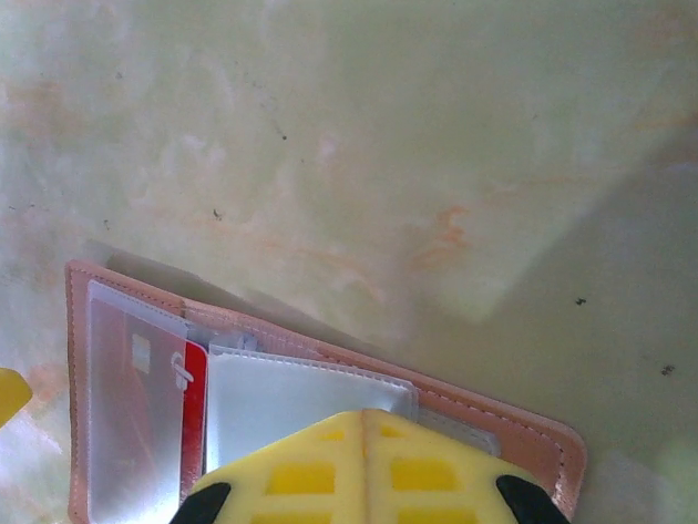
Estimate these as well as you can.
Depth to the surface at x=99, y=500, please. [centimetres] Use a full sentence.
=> In camera coordinates, the surface at x=99, y=500 has a depth of 15.5 cm.
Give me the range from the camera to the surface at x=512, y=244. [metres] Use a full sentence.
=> The surface at x=512, y=244 appears at a camera distance of 0.081 m.
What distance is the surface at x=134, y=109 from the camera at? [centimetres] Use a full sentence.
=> The camera sees the surface at x=134, y=109 at a depth of 13.3 cm.
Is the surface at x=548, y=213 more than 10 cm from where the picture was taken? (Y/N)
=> N
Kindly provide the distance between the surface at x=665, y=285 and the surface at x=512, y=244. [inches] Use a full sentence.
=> The distance of the surface at x=665, y=285 from the surface at x=512, y=244 is about 1.0 in.
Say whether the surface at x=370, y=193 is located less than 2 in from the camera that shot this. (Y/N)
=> N
